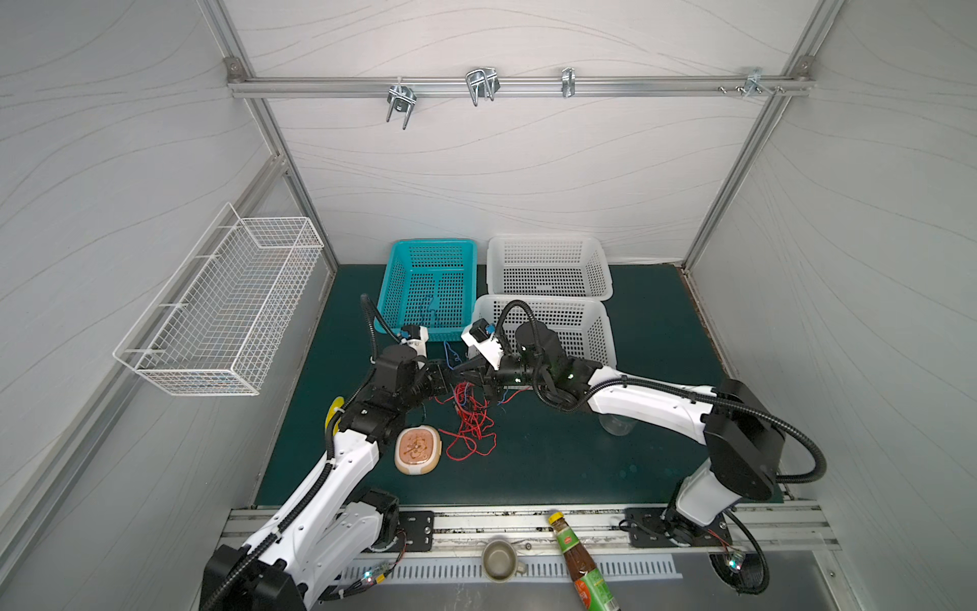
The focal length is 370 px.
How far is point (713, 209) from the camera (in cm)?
109.8
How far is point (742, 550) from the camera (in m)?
0.733
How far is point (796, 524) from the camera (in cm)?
77.7
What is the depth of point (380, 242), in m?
1.176
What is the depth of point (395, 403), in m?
0.610
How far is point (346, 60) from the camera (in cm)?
79.9
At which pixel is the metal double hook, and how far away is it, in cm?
(483, 80), 77.5 cm
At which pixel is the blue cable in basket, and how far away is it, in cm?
(440, 305), 113.4 cm
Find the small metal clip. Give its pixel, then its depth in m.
(568, 85), 0.802 m
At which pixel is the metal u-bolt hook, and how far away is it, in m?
(402, 97), 0.834 m
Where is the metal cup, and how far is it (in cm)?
(500, 563), 71.2 cm
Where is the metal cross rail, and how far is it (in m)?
(237, 87), 0.789 m
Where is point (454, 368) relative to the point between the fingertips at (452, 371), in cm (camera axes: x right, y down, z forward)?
0.4, -0.8, -1.0
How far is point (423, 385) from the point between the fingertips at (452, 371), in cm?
7.1
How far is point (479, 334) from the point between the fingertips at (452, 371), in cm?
13.2
